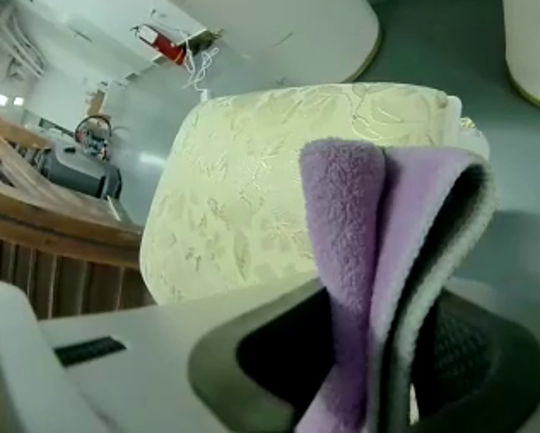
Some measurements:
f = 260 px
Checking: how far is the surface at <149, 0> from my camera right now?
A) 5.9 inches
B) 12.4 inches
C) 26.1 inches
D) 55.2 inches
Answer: D
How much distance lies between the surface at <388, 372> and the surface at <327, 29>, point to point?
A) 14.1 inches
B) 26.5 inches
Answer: B
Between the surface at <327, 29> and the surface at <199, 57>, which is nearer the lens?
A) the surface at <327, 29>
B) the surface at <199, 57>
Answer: A
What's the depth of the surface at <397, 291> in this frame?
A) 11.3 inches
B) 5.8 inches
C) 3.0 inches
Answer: C
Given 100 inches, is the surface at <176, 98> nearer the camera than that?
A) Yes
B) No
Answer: A
